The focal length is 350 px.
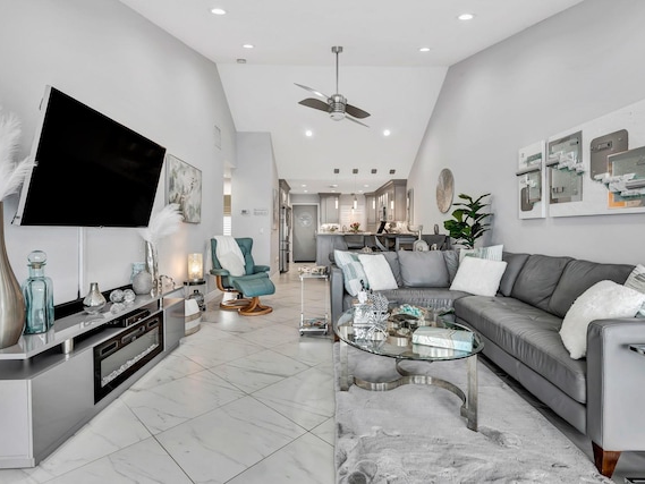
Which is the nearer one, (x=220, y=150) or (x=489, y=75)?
(x=489, y=75)

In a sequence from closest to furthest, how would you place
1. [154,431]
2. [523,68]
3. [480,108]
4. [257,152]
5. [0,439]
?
[0,439]
[154,431]
[523,68]
[480,108]
[257,152]

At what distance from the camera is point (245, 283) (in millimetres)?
4432

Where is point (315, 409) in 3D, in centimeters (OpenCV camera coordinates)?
(-4, 102, 211)

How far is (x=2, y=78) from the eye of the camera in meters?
2.02

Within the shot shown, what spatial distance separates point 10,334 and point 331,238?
211 inches

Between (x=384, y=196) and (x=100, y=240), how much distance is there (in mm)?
7828

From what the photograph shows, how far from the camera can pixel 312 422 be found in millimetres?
1972

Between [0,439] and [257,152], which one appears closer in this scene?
[0,439]

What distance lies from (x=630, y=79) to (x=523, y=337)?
2087mm

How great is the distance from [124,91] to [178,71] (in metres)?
1.26

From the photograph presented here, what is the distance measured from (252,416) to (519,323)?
1.84 m

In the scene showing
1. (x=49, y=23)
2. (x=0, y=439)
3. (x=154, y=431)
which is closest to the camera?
(x=0, y=439)

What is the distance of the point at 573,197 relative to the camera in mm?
3037

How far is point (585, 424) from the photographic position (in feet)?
5.24

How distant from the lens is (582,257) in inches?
116

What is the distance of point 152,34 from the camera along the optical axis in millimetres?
3666

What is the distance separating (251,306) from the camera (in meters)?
4.66

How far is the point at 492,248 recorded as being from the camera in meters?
3.72

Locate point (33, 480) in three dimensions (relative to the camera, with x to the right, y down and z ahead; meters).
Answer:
(-1.25, 1.03, 1.54)

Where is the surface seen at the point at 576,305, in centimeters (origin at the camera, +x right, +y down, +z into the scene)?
(151, 38, 204)

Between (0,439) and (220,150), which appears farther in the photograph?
(220,150)

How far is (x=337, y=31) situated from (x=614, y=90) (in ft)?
9.08
